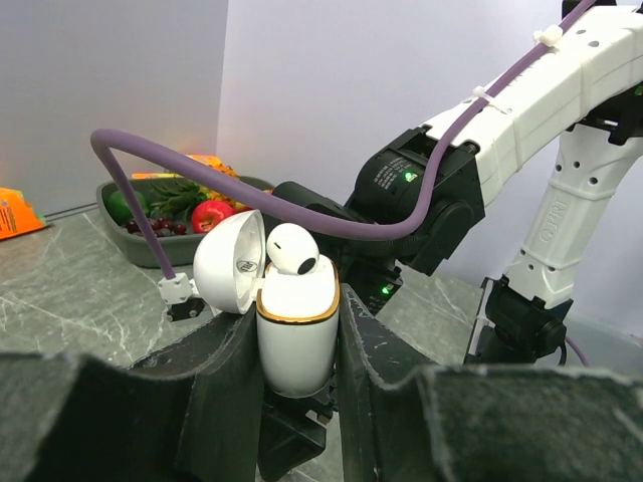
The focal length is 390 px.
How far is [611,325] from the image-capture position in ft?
2.351

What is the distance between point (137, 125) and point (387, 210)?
723 mm

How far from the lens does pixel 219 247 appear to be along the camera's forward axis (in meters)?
0.097

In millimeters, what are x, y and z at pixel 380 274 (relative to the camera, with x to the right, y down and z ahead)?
(41, 21, 271)

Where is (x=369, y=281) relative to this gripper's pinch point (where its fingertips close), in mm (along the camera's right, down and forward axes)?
(39, 8, 121)

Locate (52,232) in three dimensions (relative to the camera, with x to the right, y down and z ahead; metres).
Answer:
(-0.449, -0.019, 0.653)

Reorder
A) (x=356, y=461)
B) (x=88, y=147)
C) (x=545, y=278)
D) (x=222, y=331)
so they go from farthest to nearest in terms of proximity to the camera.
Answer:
(x=88, y=147)
(x=545, y=278)
(x=222, y=331)
(x=356, y=461)

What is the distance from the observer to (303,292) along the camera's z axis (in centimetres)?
10.5

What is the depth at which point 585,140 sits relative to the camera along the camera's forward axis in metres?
0.371

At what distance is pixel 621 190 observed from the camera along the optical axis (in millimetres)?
646

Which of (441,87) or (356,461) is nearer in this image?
(356,461)

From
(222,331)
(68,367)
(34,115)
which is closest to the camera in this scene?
(68,367)

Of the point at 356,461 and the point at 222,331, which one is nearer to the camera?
the point at 356,461

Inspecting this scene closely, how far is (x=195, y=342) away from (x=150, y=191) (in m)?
0.742

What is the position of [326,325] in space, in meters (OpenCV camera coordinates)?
(0.001, 0.021, 0.099)

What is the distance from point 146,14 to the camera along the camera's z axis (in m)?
0.729

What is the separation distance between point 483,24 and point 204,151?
2.199 feet

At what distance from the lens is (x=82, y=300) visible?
0.522 metres

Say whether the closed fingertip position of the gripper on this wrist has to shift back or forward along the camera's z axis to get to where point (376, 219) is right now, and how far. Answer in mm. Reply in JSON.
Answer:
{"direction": "forward", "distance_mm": 132}

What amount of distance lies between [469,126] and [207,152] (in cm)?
83.7

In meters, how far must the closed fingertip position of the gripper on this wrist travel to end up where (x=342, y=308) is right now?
0.036

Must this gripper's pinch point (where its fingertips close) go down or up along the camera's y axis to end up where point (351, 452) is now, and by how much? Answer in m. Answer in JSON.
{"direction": "down", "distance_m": 0.024}

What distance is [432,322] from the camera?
0.629 metres

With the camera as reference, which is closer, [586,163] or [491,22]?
[586,163]

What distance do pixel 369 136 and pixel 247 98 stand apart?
31.5cm

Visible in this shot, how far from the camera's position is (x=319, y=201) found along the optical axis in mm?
232

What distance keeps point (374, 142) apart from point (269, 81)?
0.279 m
